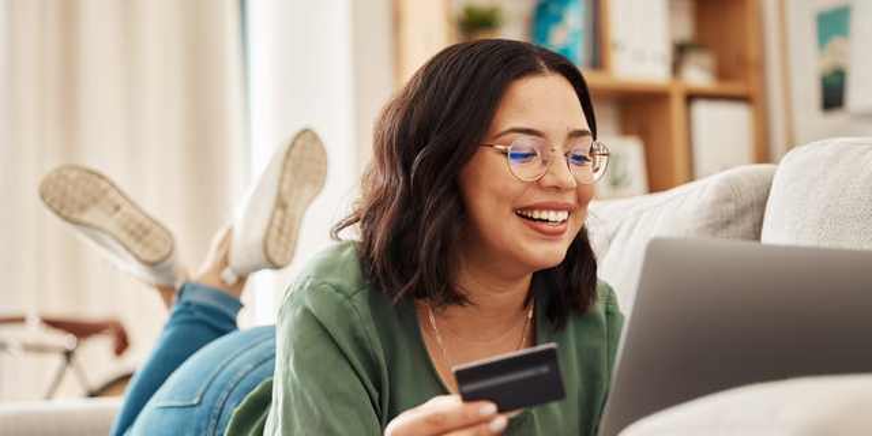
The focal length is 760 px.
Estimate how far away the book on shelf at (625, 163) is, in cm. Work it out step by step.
Opposite edges: (621, 135), (621, 198)
True span ≈ 21.0 cm
Apparent span = 198 - 135 = 63 px
Depth = focal length · true span / apparent span = 760 · 21.0 / 63 = 253.3 cm
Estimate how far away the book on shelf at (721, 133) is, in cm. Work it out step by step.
Opposite edges: (700, 97), (700, 178)
True span ≈ 28.1 cm
Apparent span = 178 - 97 = 81 px
Depth = focal length · true span / apparent span = 760 · 28.1 / 81 = 263.7 cm
